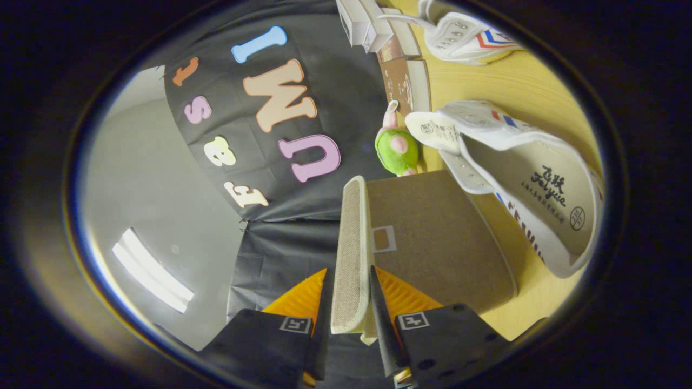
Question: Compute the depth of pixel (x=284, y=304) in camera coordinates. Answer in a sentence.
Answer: In camera coordinates, pixel (x=284, y=304) has a depth of 3.3 inches.

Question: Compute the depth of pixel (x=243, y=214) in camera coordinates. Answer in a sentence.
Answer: In camera coordinates, pixel (x=243, y=214) has a depth of 55.3 inches.

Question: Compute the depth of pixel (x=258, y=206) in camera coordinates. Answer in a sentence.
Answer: In camera coordinates, pixel (x=258, y=206) has a depth of 50.8 inches.

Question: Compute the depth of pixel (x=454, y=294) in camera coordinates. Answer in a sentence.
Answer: In camera coordinates, pixel (x=454, y=294) has a depth of 5.3 inches.

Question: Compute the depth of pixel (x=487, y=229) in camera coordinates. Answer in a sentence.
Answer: In camera coordinates, pixel (x=487, y=229) has a depth of 7.0 inches.

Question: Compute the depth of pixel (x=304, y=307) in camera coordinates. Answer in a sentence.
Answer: In camera coordinates, pixel (x=304, y=307) has a depth of 3.3 inches.

